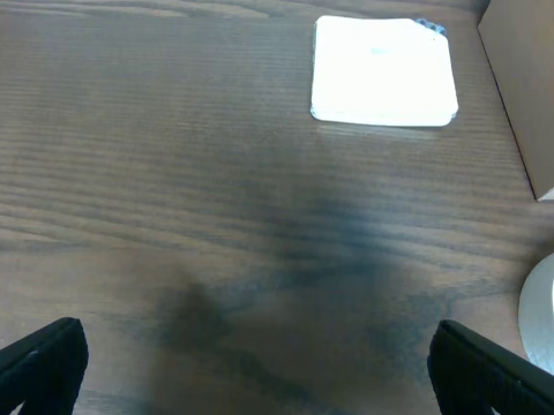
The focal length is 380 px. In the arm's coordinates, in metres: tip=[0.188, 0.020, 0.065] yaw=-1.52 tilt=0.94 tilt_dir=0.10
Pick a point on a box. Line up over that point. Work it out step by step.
Box: pixel (549, 38)
Spot straight below the gripper: (262, 367)
Gap right in the picture ≈ 0.143 m
Gap up in the picture ≈ 0.146 m
Picture right, in the arm's axes = (cos(yaw), sin(yaw)) = (cos(-1.52), sin(-1.52)) = (0.051, -0.999)
Picture up, in the arm's axes = (-sin(yaw), cos(yaw)) = (0.999, 0.051)
Move = gap right × picture right + gap up × picture up = 0.143 × (0.051, -0.999) + 0.146 × (0.999, 0.051) = (0.153, -0.135) m
Goal = tip + move = (0.188, 0.020) + (0.153, -0.135) = (0.341, -0.115) m
Length of the move = √(0.153² + (-0.135)²) = 0.204 m
Lined up before moving (within 0.02 m)? 0.204 ≥ 0.02, so no
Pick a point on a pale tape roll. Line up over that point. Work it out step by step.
Pale tape roll: pixel (549, 339)
Spot straight below the gripper: (262, 367)
Gap right in the picture ≈ 0.112 m
Gap up in the picture ≈ 0.009 m
Picture right, in the arm's axes = (cos(yaw), sin(yaw)) = (cos(-1.52), sin(-1.52)) = (0.051, -0.999)
Picture up, in the arm's axes = (-sin(yaw), cos(yaw)) = (0.999, 0.051)
Move = gap right × picture right + gap up × picture up = 0.112 × (0.051, -0.999) + 0.009 × (0.999, 0.051) = (0.015, -0.111) m
Goal = tip + move = (0.188, 0.020) + (0.015, -0.111) = (0.203, -0.091) m
Length of the move = √(0.015² + (-0.111)²) = 0.112 m
Lined up before moving (within 0.02 m)? 0.112 ≥ 0.02, so no
